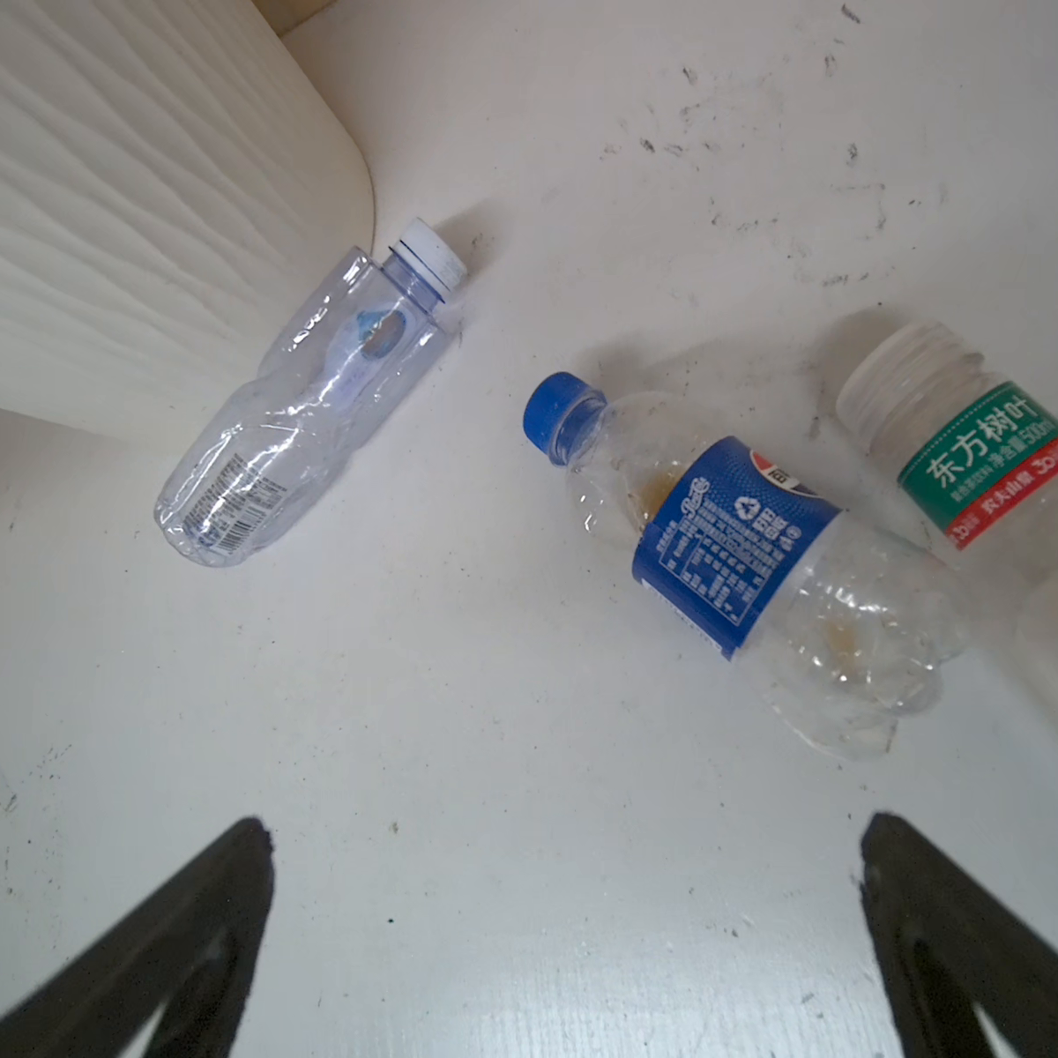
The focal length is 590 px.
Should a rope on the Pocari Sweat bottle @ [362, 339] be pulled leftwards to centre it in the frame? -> No.
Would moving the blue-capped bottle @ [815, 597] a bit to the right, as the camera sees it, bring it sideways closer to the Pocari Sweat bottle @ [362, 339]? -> No.
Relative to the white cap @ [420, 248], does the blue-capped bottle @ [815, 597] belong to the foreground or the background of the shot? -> The foreground.
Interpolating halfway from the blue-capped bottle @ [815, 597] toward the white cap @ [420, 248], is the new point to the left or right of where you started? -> Left.
